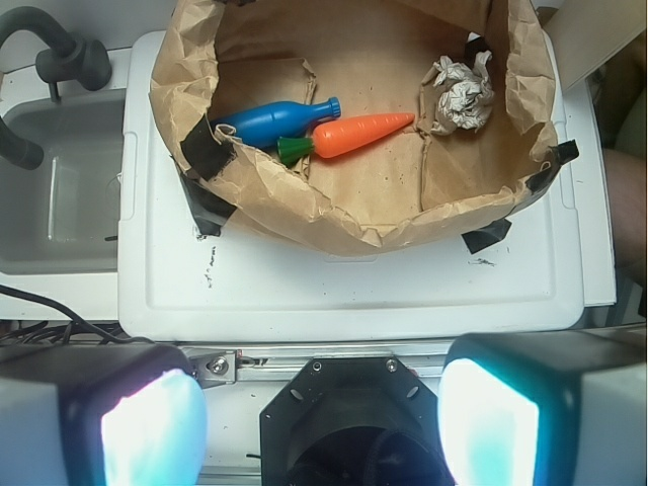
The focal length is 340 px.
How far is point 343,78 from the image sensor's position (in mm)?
302

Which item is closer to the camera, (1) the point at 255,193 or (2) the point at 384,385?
(1) the point at 255,193

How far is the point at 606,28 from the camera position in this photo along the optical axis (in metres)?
0.23

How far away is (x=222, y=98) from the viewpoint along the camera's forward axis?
0.30 m

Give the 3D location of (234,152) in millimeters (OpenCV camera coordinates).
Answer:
(-38, -50, 173)

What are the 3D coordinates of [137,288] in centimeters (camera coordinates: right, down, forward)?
(-15.3, 3.6, 29.4)

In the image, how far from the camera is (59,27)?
0.867ft

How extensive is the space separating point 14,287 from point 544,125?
1.533 ft

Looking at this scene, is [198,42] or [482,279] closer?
[198,42]

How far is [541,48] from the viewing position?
190 mm

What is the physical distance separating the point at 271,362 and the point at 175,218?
15.4 cm

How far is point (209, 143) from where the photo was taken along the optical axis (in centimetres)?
17.0

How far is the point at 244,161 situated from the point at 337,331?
173 mm

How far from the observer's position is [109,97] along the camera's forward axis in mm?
319

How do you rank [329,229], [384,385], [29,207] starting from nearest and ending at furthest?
[329,229] < [384,385] < [29,207]

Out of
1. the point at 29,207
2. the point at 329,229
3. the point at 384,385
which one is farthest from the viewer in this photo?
the point at 29,207

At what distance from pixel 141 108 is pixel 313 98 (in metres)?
0.16

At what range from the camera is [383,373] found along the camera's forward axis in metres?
0.26

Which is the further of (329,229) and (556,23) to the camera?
(556,23)

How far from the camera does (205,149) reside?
0.17 m

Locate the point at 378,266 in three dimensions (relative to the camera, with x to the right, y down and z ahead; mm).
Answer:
(61, 16, 291)

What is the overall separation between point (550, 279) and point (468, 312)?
83mm

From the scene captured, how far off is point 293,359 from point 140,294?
0.484 feet
